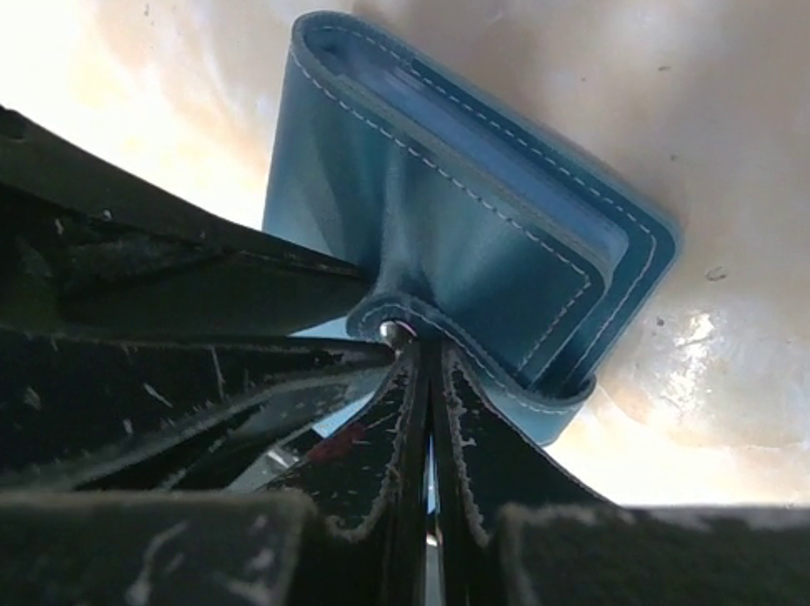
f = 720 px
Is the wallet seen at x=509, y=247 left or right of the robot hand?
right
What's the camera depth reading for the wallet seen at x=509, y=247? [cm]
about 12.6 centimeters
